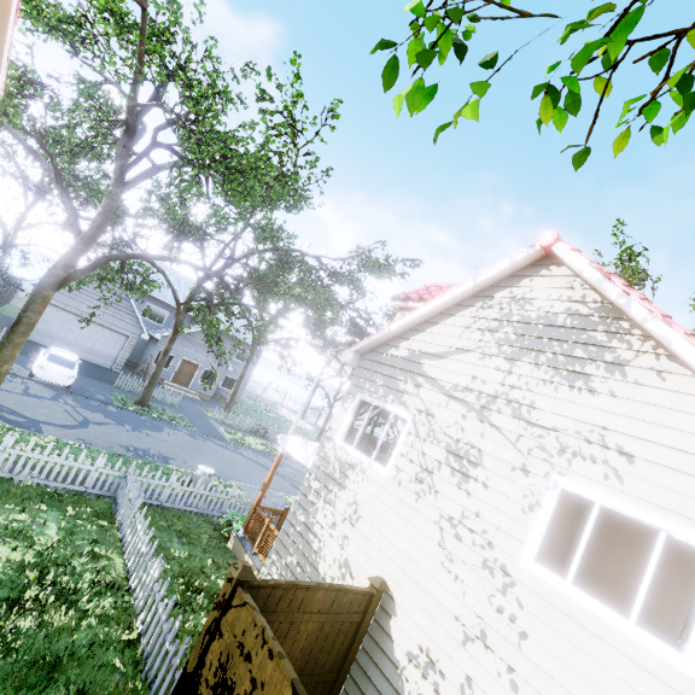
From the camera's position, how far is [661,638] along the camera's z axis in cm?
619

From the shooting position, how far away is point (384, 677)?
6181 millimetres

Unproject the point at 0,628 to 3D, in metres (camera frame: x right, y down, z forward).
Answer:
(-5.08, 4.13, 5.63)

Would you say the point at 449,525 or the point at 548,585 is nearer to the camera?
the point at 548,585

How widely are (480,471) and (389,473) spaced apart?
80.6 inches

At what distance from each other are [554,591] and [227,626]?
4.32m

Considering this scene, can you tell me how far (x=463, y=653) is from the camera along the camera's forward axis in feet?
18.1

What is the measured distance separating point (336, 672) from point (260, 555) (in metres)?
4.19

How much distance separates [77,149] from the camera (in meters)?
13.8

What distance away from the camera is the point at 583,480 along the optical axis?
212 inches

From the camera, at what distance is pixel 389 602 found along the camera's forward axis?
6687mm

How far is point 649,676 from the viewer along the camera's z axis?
4.11 meters

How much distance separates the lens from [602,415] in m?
5.56

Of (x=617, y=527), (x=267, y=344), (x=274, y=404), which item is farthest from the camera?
(x=274, y=404)

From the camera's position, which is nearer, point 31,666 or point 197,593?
point 31,666

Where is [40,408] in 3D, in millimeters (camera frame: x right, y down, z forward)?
(-12051, 2426, 15308)

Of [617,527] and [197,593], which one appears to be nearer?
[617,527]

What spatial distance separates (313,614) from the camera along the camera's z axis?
5.90m

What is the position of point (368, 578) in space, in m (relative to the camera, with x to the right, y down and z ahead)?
(0.38, 4.12, 6.73)

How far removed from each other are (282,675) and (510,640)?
3246mm

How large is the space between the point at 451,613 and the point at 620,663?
88.4 inches

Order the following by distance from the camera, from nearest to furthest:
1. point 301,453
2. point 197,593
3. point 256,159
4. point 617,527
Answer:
point 617,527 → point 197,593 → point 301,453 → point 256,159

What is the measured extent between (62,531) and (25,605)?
2598mm
